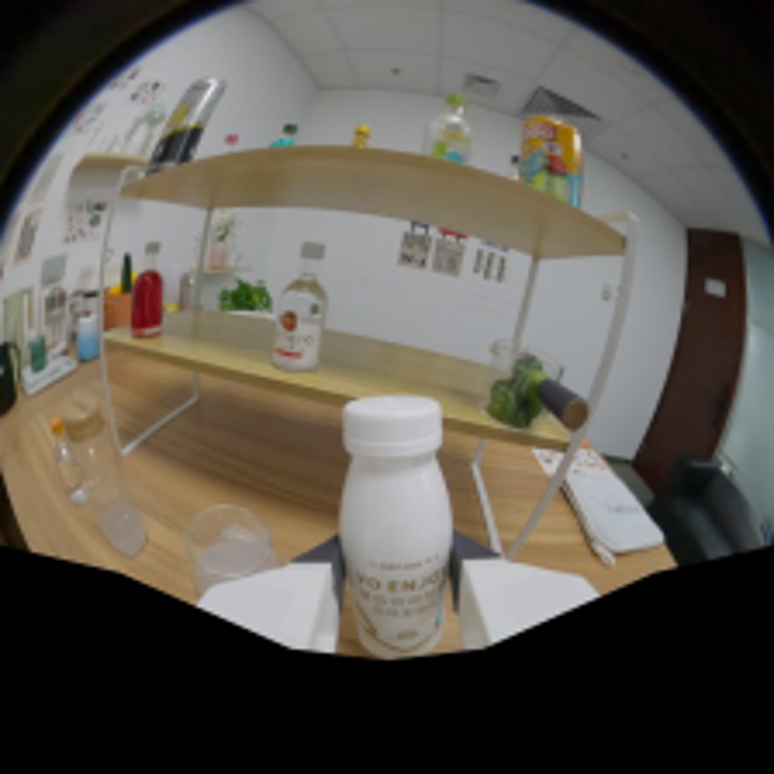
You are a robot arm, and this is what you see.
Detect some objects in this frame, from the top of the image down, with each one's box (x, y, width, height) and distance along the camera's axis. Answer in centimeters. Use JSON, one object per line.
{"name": "wooden two-tier shelf", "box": [104, 145, 528, 404], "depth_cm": 19.7}
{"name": "clear glass bottle", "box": [273, 242, 55, 128], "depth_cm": 20.4}
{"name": "red bottle", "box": [131, 263, 31, 76], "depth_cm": 21.2}
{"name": "clear glass bottle", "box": [180, 270, 17, 41], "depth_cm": 59.0}
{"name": "green potted plant", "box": [221, 276, 52, 38], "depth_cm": 131.2}
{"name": "clear drinking glass", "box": [480, 339, 83, 89], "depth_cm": 20.8}
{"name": "white pouch", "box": [563, 470, 100, 90], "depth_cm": 31.8}
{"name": "clear drinking glass", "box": [187, 504, 93, 90], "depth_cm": 18.3}

